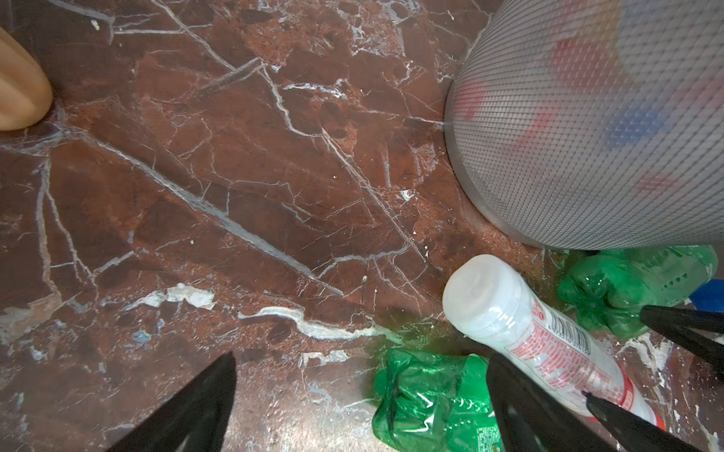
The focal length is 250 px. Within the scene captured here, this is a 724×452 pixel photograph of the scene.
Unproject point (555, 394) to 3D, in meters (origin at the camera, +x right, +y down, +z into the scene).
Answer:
(0.138, 0.113, 0.180)

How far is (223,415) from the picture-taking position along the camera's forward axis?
0.284 ft

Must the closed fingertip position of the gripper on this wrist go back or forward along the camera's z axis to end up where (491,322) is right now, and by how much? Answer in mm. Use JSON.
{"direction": "forward", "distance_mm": 64}

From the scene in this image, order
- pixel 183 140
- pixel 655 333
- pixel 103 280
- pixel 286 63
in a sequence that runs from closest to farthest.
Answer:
pixel 103 280, pixel 183 140, pixel 286 63, pixel 655 333

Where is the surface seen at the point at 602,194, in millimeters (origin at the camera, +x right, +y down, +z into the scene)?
(142, -17, 149)

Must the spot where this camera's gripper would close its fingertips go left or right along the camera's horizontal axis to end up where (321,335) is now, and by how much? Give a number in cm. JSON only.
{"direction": "left", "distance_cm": 2.9}

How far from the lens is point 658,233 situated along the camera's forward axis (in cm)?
14.8

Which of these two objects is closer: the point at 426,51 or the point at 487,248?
the point at 487,248

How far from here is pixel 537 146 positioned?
0.162 m

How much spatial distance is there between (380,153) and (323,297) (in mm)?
127

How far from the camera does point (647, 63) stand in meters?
0.107

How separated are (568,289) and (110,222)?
0.369 metres

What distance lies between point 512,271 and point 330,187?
14.8 centimetres

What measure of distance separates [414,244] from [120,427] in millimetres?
232

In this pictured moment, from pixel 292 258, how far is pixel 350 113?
13.2 centimetres

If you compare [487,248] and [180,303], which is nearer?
[180,303]

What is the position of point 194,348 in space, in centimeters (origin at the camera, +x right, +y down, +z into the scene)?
(-11.5, 8.0, 17.5)

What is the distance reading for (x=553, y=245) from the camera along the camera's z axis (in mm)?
226

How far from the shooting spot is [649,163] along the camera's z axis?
0.402 feet

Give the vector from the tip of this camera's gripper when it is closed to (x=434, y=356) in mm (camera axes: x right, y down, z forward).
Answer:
(52, 35, 82)

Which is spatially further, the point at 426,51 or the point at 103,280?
the point at 426,51

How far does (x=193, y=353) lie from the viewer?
17.5 centimetres

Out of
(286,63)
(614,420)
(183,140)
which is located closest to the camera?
(614,420)

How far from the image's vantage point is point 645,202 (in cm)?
13.6

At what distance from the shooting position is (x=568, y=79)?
0.136 m

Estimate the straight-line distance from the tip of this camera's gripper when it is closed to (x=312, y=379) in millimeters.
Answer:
113

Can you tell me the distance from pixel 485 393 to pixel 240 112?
269 mm
